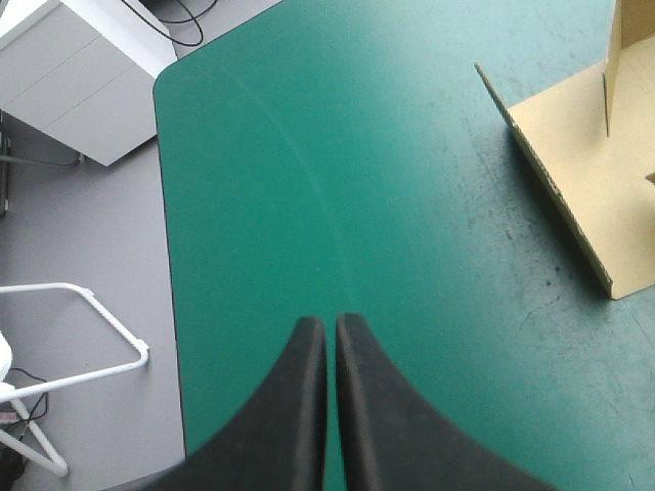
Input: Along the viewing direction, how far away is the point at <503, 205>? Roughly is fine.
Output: The distance between the lens and the point at <503, 205> is 441 mm.
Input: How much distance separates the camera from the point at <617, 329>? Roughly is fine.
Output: The z-distance from the camera to the point at <617, 329> is 374 mm.
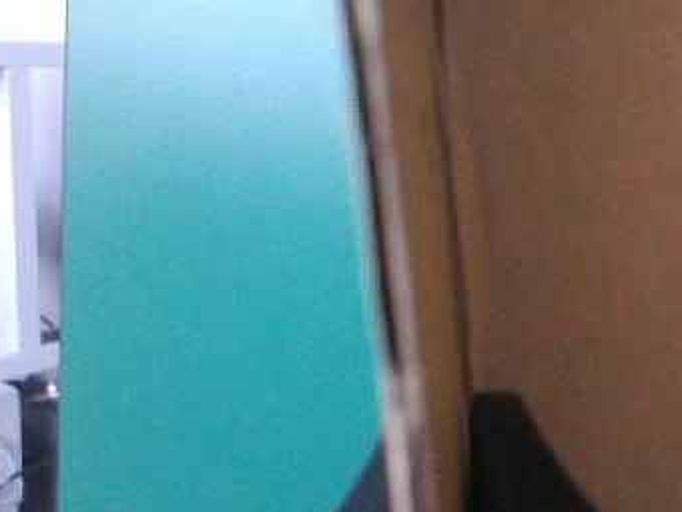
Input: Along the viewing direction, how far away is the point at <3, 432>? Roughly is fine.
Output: The distance between the lens and the point at <3, 432> is 2236 mm.
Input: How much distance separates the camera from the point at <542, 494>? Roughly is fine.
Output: The z-distance from the camera to the point at <542, 494> is 91 mm.
